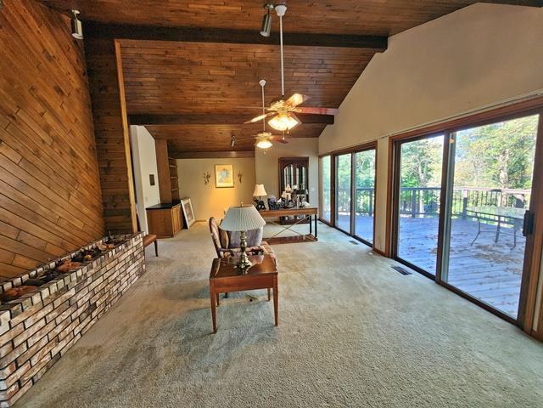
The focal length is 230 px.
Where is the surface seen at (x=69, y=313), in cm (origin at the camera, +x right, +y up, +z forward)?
(-188, -101, 217)

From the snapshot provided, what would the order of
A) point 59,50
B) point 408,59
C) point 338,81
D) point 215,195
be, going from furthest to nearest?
point 215,195 > point 338,81 > point 408,59 > point 59,50

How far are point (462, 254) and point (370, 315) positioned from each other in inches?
60.8

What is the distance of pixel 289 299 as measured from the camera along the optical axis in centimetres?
283

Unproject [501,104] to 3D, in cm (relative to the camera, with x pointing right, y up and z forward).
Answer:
(220, 95, 224)

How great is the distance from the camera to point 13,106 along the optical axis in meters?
2.21

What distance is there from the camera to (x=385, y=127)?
3.95 metres

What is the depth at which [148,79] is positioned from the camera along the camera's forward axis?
453 centimetres

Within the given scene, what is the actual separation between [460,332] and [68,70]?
5203 millimetres

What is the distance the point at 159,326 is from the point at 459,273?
3599 mm

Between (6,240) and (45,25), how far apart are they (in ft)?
7.83

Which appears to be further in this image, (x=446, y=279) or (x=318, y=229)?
(x=318, y=229)

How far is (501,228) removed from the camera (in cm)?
250

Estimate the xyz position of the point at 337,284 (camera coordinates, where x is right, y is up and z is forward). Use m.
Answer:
(0.90, -1.09, 3.20)

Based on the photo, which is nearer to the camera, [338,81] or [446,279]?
[446,279]

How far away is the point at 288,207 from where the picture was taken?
552cm

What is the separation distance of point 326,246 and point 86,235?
4.06m

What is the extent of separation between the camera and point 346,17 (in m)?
3.35

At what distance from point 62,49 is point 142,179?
314 centimetres

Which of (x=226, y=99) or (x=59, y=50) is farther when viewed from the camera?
(x=226, y=99)

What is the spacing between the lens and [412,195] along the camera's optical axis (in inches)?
146

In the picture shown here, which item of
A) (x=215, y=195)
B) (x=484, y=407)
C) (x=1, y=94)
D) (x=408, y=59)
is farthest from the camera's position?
(x=215, y=195)

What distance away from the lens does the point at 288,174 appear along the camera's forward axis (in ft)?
24.2
